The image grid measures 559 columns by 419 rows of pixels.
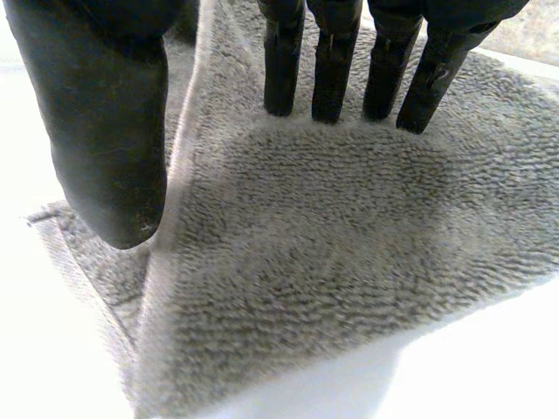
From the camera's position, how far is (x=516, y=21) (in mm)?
586

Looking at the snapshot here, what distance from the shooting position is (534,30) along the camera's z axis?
0.577 meters

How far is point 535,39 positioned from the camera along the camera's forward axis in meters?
0.581
